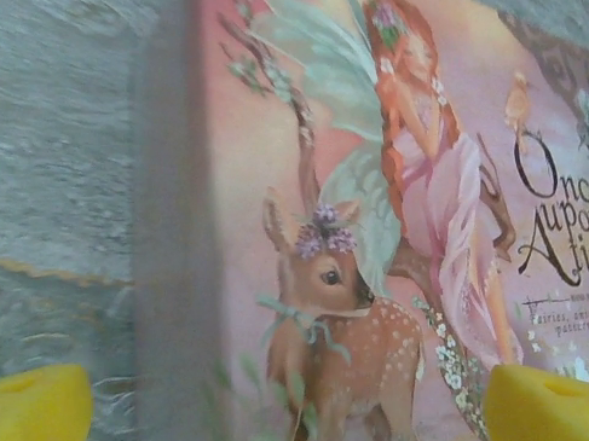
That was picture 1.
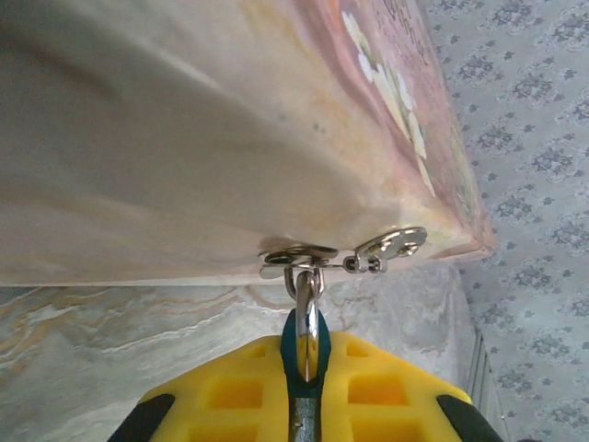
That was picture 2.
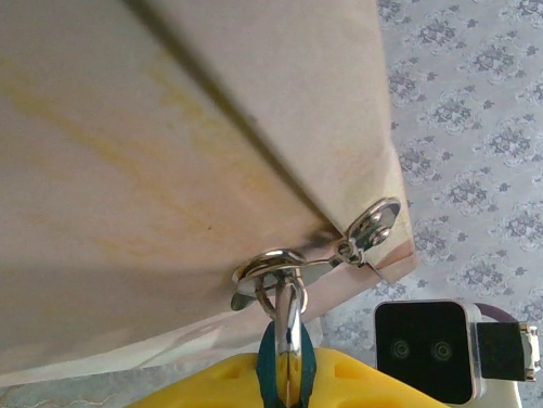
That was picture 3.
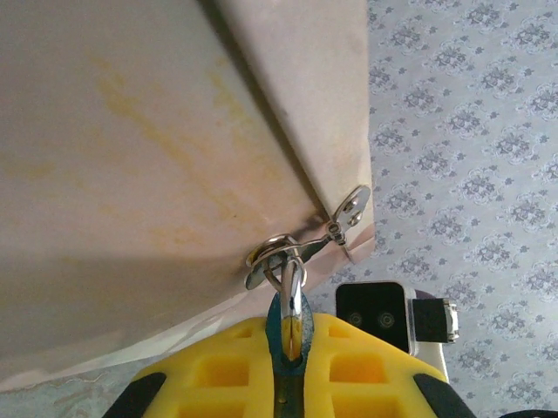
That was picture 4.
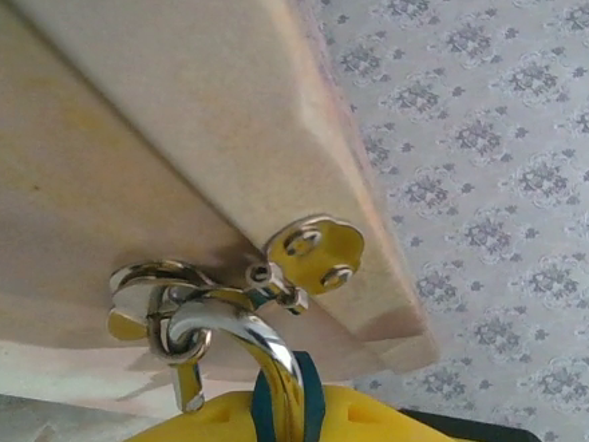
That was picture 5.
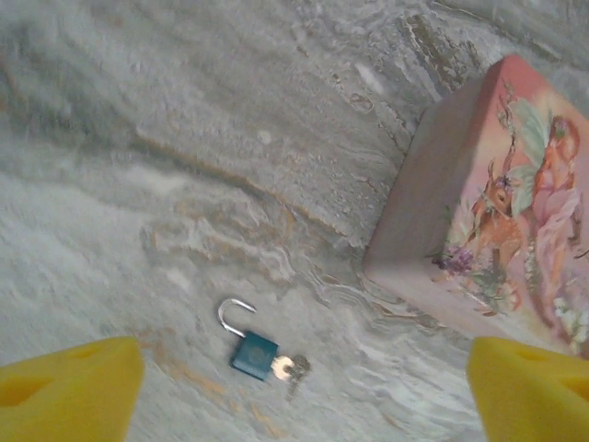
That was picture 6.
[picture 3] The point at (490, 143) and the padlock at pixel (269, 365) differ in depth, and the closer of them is the padlock at pixel (269, 365).
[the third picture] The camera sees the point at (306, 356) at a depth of 8.0 cm.
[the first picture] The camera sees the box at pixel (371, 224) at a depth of 12.8 cm.
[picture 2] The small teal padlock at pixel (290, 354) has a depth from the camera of 7.8 cm.
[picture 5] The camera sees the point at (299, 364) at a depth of 8.6 cm.
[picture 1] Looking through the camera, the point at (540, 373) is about 8.5 cm away.
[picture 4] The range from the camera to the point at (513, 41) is 57.8 cm.
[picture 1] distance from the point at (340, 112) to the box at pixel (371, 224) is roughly 3.2 cm
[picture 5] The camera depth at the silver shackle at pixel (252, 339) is 8.1 cm.
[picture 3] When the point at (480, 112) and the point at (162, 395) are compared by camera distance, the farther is the point at (480, 112).
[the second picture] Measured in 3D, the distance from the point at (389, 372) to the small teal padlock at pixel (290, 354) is 2.1 cm.
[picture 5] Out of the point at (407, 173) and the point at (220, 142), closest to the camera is the point at (220, 142).
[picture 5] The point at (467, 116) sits 62.9 cm from the camera.
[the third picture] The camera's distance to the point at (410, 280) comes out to 60.9 cm.
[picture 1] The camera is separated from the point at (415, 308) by 12.9 cm.
